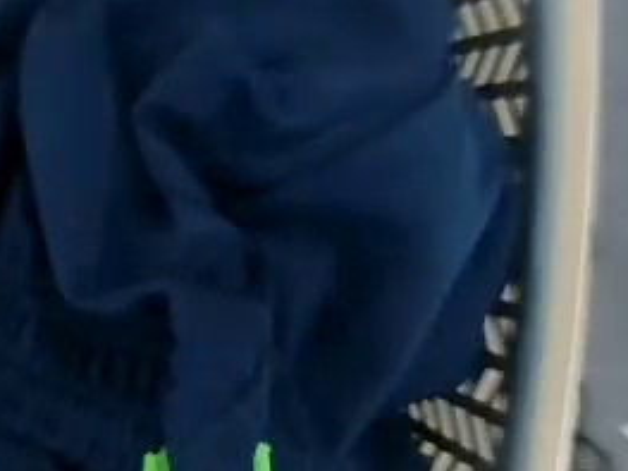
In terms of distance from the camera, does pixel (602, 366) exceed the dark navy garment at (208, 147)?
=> yep
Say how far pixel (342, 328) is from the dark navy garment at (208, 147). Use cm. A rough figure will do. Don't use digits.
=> five centimetres
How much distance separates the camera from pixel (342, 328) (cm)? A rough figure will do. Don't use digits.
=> twenty-one centimetres
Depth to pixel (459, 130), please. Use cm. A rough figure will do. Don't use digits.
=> twenty-two centimetres
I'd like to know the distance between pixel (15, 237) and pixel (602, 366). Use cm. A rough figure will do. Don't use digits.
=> one hundred forty-six centimetres
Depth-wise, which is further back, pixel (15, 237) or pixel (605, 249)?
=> pixel (605, 249)
